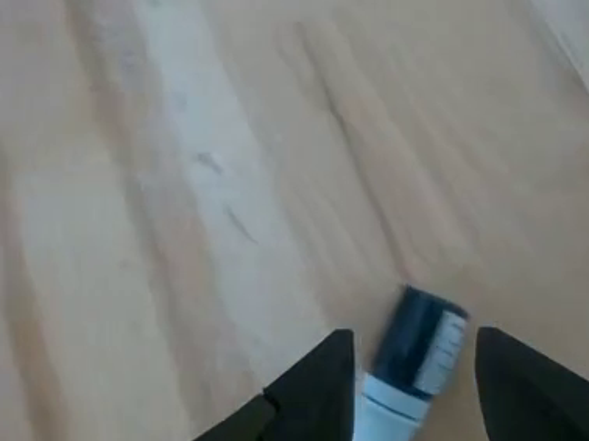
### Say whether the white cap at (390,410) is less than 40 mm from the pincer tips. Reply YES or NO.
YES

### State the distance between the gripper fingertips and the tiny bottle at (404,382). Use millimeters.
About 13 mm

